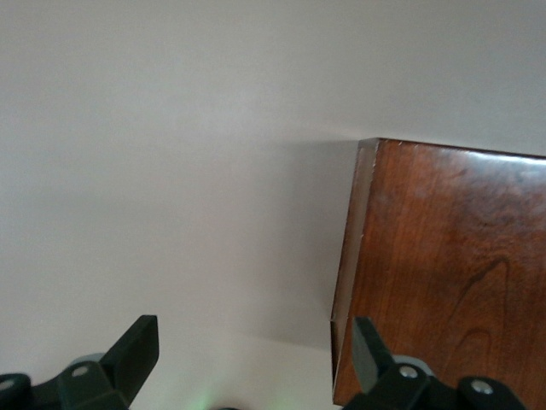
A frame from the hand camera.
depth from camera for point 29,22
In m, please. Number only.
0.614
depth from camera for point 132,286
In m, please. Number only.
0.686
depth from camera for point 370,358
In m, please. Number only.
0.120
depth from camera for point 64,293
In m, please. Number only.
0.714
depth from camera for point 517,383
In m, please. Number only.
0.389
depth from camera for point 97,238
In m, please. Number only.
0.677
